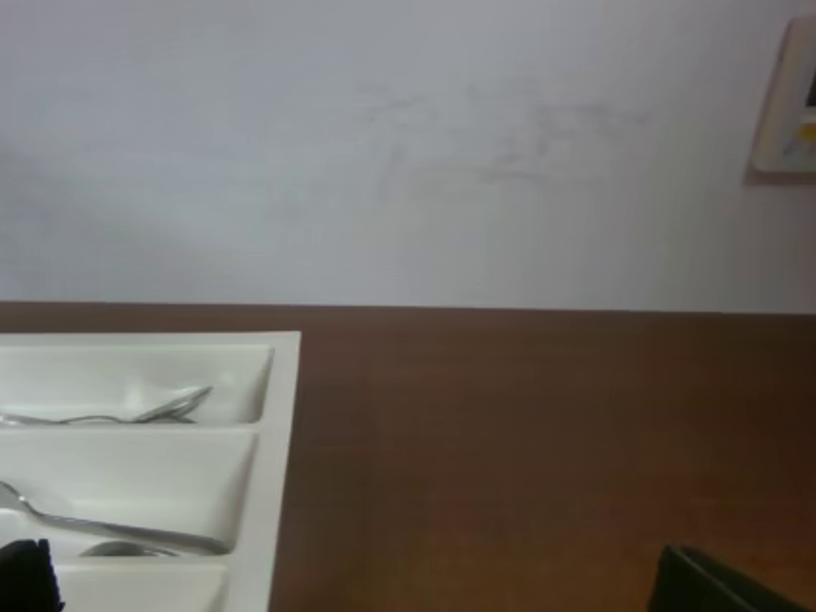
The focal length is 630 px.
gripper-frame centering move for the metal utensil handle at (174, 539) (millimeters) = left: 95 and down: 167
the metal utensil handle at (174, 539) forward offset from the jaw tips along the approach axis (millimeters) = 192
